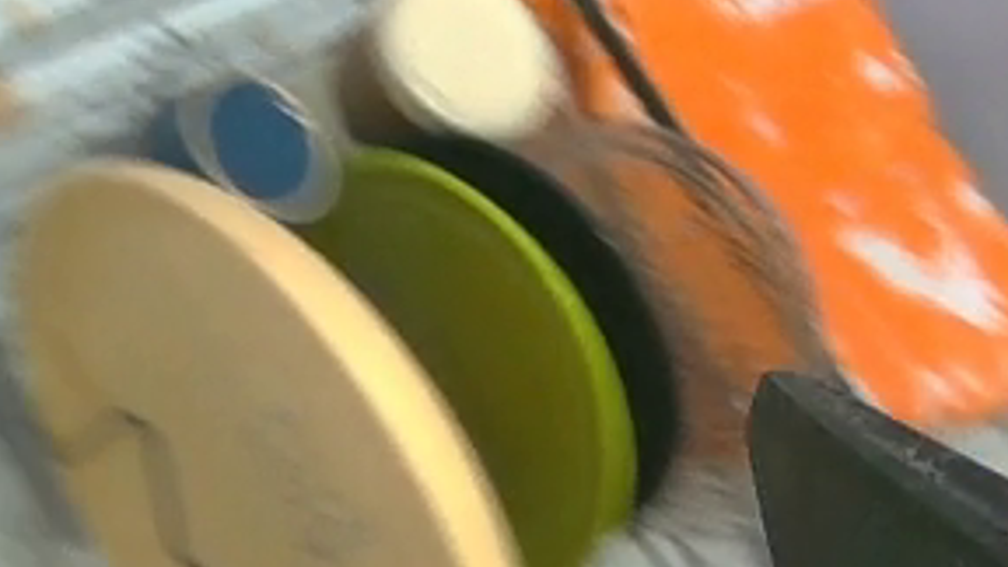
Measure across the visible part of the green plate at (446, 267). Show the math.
True size ≈ 13.2 cm
Edges: (367, 150), (611, 526)
Size in pixels = √((611 − 367)² + (526 − 150)²) = 448 px
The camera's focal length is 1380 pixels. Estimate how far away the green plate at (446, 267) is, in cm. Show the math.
Distance from the camera = focal length × true size / size in pixels = 1380 × 13.2 / 448 = 40.7 cm
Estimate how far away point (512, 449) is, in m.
0.413
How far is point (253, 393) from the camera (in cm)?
29.3
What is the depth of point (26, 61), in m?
0.499
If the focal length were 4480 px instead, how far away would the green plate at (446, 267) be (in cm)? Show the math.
Distance from the camera = focal length × true size / size in pixels = 4480 × 13.2 / 448 = 132.0 cm
